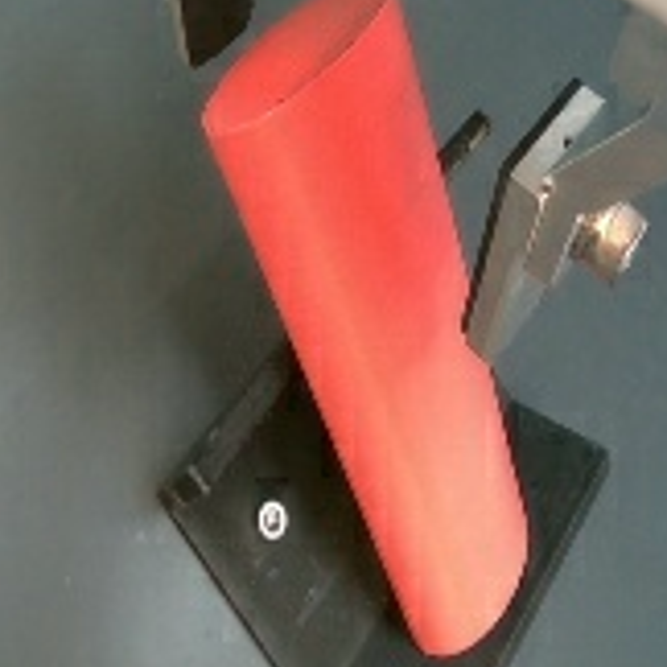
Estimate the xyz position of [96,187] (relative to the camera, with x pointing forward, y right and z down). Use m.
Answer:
(0.225, -0.085, -0.039)

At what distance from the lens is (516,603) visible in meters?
0.216

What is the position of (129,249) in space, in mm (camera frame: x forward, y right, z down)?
(225, -73, -23)

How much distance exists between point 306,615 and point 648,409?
0.578ft

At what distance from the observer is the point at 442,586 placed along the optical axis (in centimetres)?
19.6

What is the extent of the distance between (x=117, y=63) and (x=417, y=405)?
154mm

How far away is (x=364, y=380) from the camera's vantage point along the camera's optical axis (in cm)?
15.8

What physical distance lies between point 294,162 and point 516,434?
0.157 m

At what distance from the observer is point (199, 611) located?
0.214 meters

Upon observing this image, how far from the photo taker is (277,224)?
0.447 feet

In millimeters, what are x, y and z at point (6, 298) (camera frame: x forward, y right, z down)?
(208, -108, -9)

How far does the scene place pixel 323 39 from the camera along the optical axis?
0.135m

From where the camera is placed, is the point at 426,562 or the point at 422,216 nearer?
the point at 422,216

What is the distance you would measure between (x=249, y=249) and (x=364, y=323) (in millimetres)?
103

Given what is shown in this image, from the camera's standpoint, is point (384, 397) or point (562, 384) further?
point (562, 384)

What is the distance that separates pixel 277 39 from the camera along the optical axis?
5.77 inches

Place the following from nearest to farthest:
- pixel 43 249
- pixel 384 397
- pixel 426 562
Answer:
1. pixel 384 397
2. pixel 426 562
3. pixel 43 249

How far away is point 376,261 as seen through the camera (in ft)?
0.470

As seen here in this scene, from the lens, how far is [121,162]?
0.229 meters

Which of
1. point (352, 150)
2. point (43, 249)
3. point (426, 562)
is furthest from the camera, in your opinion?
point (43, 249)

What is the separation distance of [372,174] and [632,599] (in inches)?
8.32

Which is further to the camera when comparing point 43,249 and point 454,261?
point 43,249
